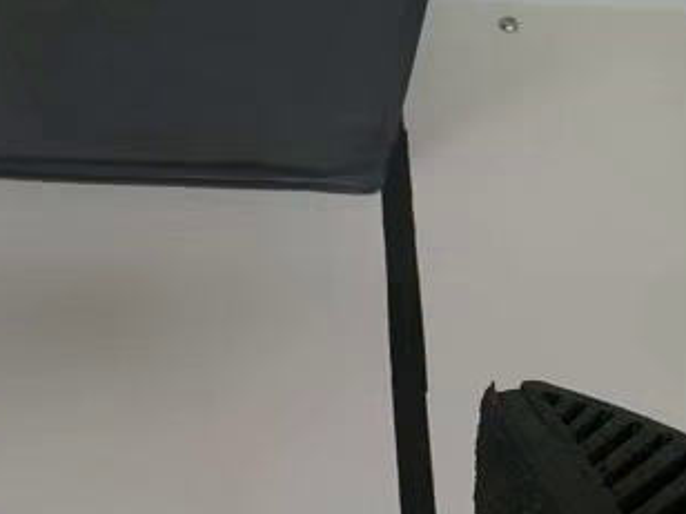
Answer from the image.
Question: Does the camera see point (150,259) from a shorter distance than point (671,99)?
Answer: Yep

Question: Does the camera see point (540,486) from a shorter distance than point (506,236)?
Answer: Yep

Question: I need to know: is point (435,228) over 10 in from the camera?
Answer: Yep

Question: How far away from the viewer does point (30,228) sit (inches)? A rough figure will do. Number only.
Answer: 19

Question: How far does the camera sit from point (669,225) (inches)? A rough figure will do. Number only.
Answer: 22

